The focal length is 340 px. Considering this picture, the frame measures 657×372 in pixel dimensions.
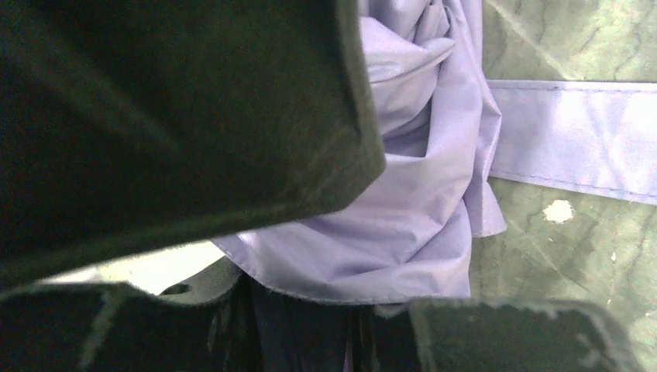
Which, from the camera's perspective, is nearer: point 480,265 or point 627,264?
point 627,264

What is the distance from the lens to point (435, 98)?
3.17 inches

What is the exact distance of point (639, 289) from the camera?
0.092 meters

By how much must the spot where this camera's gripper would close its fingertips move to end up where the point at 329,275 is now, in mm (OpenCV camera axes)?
(7, 4, -66)

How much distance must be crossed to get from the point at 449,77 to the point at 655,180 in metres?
0.059

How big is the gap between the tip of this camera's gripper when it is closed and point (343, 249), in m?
0.065

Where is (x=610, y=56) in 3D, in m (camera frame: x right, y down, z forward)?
(0.072, -0.033, 0.084)

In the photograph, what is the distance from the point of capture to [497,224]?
0.105 m

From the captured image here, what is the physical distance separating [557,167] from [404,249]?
0.181 feet

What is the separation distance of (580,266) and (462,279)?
0.042 metres

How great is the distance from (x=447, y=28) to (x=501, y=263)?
0.263 ft

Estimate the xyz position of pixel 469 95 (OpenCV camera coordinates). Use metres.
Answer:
(0.035, -0.023, 0.082)

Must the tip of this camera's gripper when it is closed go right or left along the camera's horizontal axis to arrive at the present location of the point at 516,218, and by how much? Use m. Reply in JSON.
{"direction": "right", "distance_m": 0.068}

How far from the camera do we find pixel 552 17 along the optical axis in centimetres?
8.9

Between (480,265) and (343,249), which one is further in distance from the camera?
(480,265)

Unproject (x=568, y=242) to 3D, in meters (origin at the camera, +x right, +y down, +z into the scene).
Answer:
(0.073, 0.016, 0.100)

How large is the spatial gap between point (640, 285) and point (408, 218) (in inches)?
2.76

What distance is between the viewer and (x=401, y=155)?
81 millimetres

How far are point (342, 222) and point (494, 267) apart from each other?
0.067 meters

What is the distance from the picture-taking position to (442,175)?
7.8cm

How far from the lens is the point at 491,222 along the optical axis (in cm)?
10.1

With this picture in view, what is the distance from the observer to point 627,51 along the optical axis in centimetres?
8.2

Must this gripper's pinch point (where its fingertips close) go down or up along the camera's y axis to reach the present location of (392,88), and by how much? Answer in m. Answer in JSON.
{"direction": "up", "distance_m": 0.040}

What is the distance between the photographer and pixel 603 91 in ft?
0.283
